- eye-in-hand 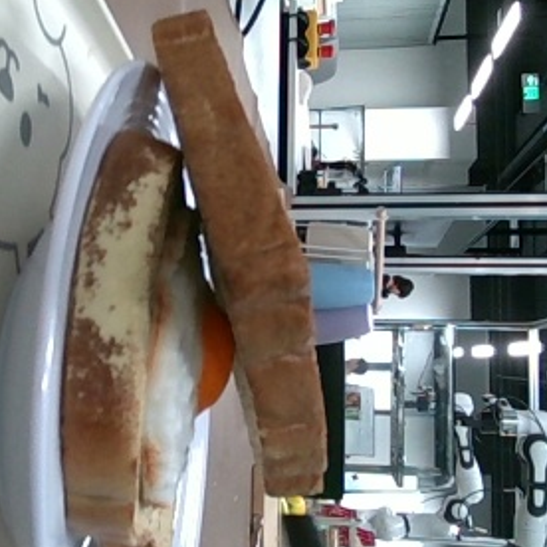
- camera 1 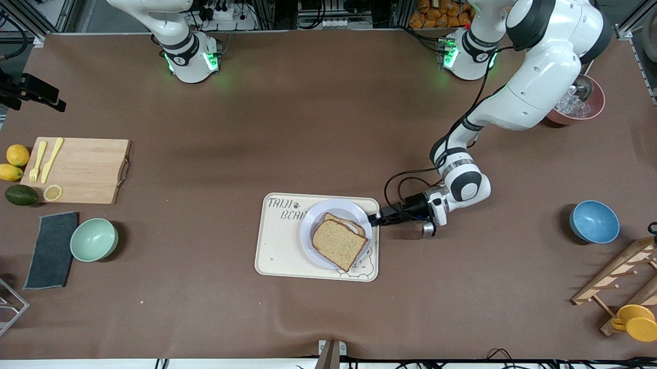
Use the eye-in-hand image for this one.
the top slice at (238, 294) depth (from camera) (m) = 0.177
